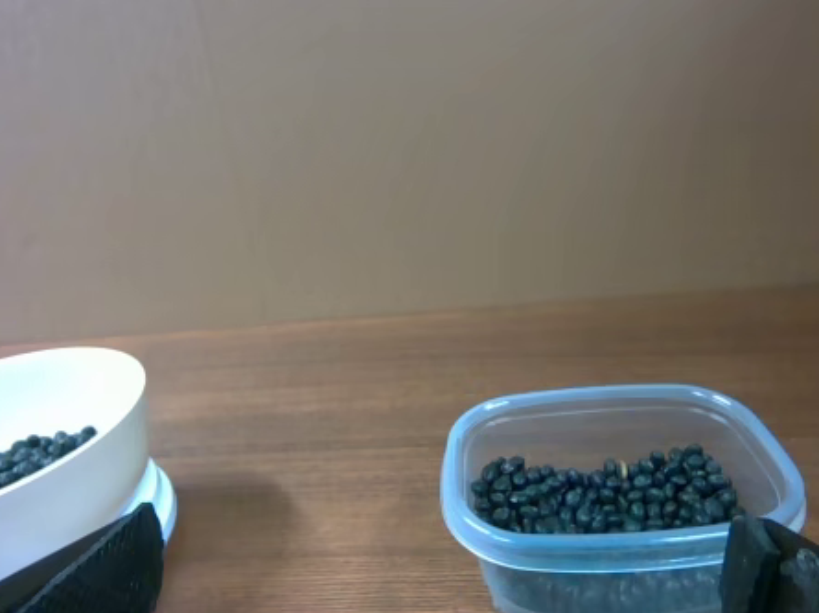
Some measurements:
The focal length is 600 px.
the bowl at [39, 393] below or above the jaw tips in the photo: above
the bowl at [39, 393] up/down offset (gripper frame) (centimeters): 12.8 down
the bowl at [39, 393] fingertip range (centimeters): 39.6
